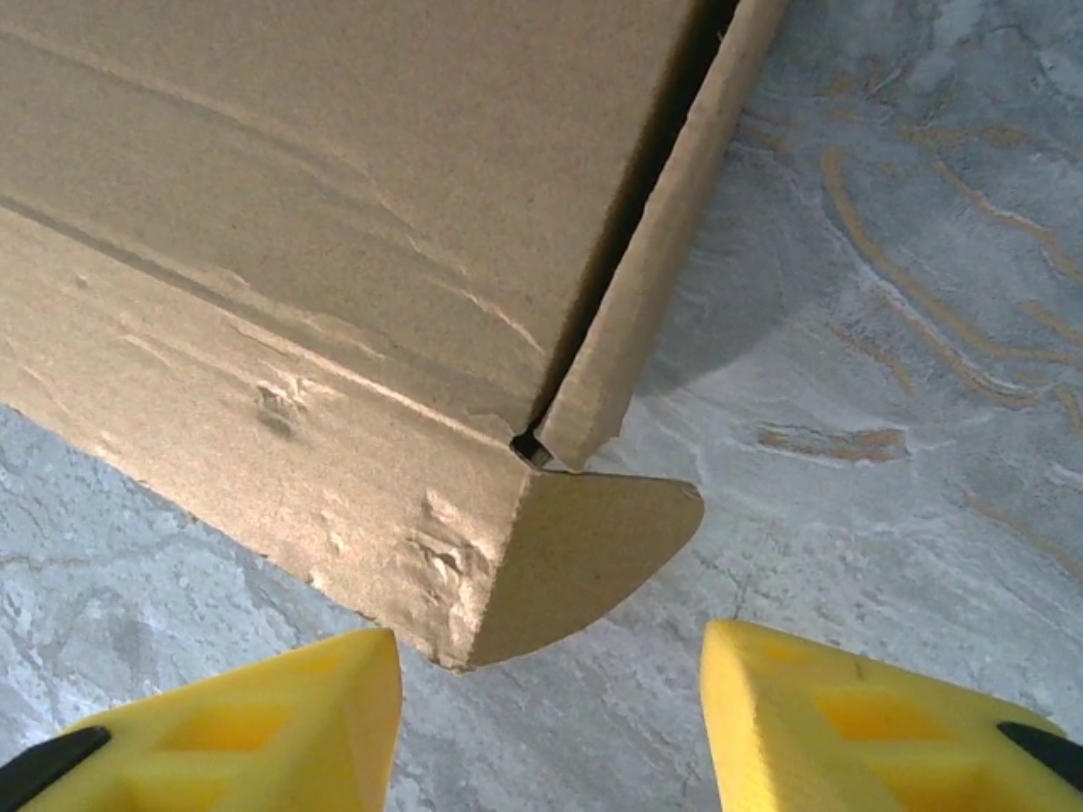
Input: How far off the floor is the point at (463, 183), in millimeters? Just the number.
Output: 42
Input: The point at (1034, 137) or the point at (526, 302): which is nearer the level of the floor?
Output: point at (1034, 137)
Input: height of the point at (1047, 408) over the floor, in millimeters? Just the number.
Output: 0
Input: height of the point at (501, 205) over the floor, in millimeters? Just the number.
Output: 42
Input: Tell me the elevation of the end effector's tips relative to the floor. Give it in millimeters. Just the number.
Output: 37
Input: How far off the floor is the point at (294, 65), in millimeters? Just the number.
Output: 39
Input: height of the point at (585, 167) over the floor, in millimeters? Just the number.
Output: 42
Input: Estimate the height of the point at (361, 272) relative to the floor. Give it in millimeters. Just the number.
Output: 43
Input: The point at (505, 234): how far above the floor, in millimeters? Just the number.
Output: 42
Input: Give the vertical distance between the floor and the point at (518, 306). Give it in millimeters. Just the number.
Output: 43
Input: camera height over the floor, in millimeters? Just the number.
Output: 124
